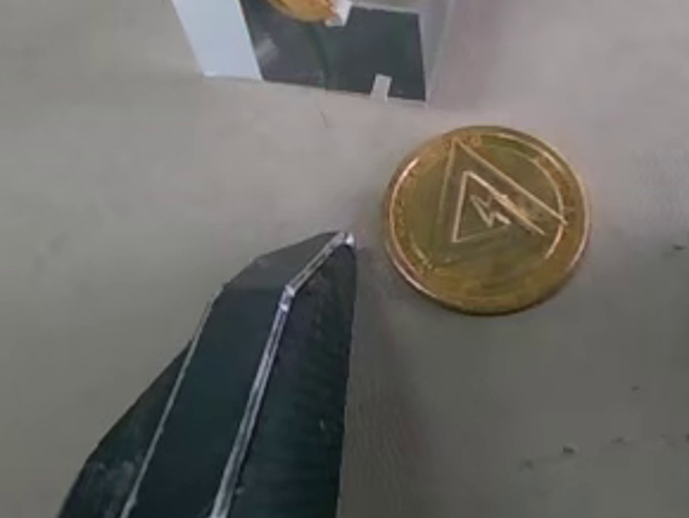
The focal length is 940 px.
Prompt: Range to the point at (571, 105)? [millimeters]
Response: 111 mm

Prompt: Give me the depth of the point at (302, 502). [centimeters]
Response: 8.2 cm

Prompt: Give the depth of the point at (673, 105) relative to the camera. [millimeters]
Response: 109 mm

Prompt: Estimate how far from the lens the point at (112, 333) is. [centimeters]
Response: 10.7 cm

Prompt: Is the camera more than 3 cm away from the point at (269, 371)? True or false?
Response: true

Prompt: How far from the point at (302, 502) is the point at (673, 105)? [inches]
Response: 2.5 in

